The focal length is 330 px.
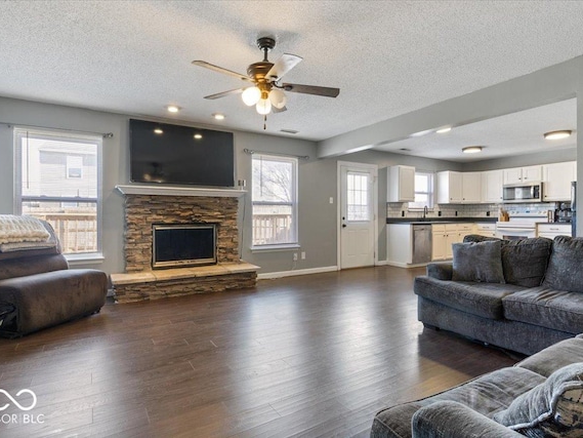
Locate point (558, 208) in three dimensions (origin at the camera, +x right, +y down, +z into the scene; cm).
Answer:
(543, -21, 673)

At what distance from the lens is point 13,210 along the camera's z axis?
13.1 feet

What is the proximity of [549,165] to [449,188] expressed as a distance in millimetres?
1881

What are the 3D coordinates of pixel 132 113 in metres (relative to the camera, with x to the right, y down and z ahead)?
(-2.18, -1.45, 4.55)

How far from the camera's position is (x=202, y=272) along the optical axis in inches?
182

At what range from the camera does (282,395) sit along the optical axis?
2.02 meters

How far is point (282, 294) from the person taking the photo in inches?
178

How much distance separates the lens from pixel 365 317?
3526 mm

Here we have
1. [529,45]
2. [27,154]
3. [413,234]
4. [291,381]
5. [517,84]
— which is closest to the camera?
[291,381]

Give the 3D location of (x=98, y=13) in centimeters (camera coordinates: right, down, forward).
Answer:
(-130, -138, 224)

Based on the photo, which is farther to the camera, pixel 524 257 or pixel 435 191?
pixel 435 191

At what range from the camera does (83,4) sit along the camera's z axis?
2.15 meters

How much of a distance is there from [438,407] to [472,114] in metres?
3.50

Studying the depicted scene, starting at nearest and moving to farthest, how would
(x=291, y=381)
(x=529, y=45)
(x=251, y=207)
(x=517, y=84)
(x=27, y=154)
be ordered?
1. (x=291, y=381)
2. (x=529, y=45)
3. (x=517, y=84)
4. (x=27, y=154)
5. (x=251, y=207)

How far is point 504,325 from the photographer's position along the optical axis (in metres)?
2.58

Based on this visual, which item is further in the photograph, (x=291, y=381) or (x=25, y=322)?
(x=25, y=322)

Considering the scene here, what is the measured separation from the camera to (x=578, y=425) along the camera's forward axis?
72 centimetres

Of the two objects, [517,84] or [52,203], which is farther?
[52,203]

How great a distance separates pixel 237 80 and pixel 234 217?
2419mm

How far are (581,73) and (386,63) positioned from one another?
160 centimetres

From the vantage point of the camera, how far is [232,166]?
5302 mm

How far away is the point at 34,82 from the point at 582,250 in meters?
5.32

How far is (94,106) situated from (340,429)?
4.50 metres
